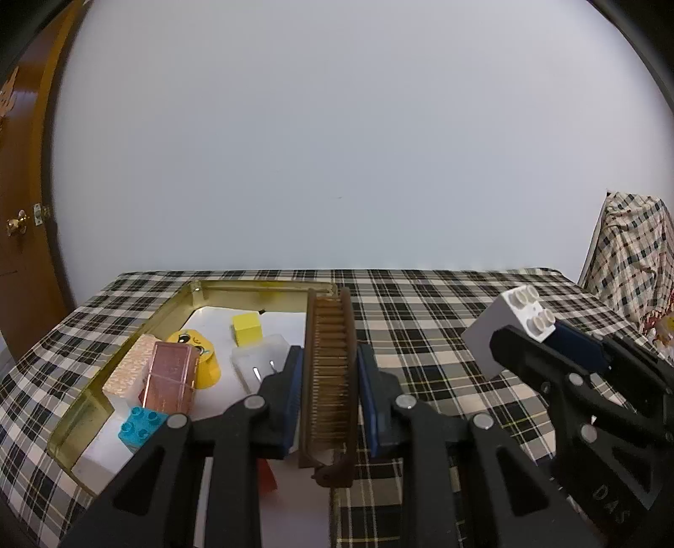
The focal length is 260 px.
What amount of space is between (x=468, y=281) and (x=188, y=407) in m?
0.477

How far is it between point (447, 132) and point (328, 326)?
458mm

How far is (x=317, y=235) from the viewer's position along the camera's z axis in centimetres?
46.1

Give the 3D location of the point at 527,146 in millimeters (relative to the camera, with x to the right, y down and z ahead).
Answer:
(436, -314, 375)

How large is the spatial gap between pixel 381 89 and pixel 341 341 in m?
0.447

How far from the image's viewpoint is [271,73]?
1.078 feet

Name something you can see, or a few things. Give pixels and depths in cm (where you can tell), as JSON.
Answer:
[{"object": "pink glitter block", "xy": [171, 382], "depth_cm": 15.8}, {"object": "small yellow cube", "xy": [247, 329], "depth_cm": 25.0}, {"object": "gold tin tray", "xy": [253, 287], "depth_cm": 31.0}, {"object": "teal brick", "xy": [141, 430]}, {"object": "yellow smiley cup", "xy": [198, 354], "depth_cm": 18.3}, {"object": "brown comb", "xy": [330, 358], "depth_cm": 11.2}]

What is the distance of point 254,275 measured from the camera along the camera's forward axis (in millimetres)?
452

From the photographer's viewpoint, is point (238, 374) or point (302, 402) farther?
point (238, 374)

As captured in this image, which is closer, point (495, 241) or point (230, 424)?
point (230, 424)

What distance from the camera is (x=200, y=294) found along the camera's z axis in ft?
1.009

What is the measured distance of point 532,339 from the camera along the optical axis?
0.082 metres

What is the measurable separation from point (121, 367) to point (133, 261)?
0.442m

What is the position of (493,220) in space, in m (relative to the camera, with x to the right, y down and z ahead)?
(0.348, -0.143, 0.452)

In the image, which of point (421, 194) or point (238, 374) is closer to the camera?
point (238, 374)

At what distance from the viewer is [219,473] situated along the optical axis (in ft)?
0.155

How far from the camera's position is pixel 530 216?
1.462 ft

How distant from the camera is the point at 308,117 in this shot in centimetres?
37.1
